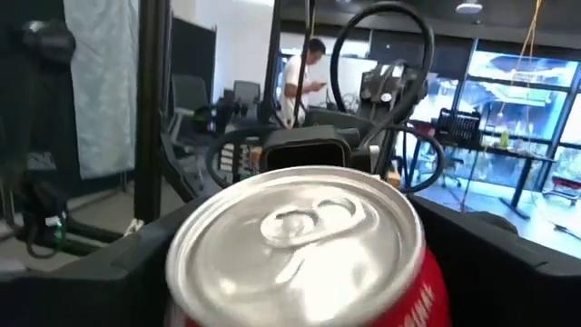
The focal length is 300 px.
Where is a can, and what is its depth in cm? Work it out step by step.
Pixel: (297, 253)
Opposite edges: (171, 246), (425, 246)
Span in the image = 425 - 171 = 254 px
Actual span: about 6.1 cm
Depth = focal length * actual span / span in the image = 300 * 6.1 / 254 = 7.2 cm
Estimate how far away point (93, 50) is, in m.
2.310
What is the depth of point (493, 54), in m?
3.567
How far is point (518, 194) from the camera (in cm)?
382.2
